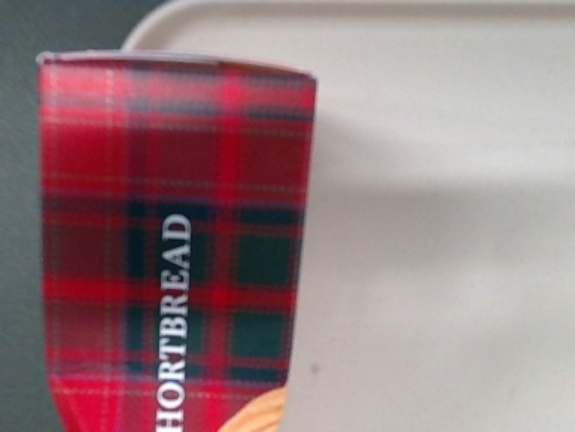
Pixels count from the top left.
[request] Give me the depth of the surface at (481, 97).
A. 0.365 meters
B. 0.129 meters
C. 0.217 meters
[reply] C. 0.217 meters
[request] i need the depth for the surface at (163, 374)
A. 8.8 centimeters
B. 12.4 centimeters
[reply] A. 8.8 centimeters
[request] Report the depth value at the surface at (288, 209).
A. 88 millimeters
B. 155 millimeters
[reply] A. 88 millimeters
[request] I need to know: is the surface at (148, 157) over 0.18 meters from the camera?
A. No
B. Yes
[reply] A. No
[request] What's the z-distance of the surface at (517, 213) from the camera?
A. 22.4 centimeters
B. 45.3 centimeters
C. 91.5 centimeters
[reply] A. 22.4 centimeters
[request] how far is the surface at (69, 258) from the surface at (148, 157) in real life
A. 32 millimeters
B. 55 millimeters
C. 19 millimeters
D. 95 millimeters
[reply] C. 19 millimeters
